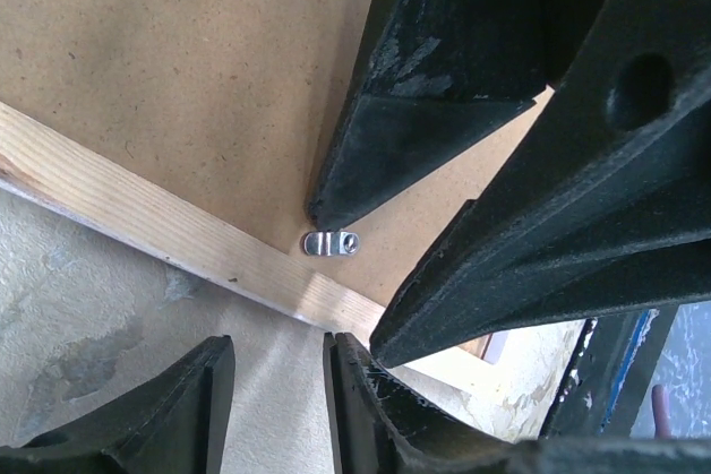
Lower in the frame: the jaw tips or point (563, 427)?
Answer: Point (563, 427).
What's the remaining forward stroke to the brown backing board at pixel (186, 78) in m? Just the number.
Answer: 0.037
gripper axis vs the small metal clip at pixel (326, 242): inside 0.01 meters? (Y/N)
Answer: N.
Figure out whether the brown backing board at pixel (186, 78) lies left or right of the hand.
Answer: left
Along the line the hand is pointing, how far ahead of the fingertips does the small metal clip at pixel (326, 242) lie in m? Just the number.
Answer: 0.029
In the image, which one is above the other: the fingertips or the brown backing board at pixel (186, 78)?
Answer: The brown backing board at pixel (186, 78).
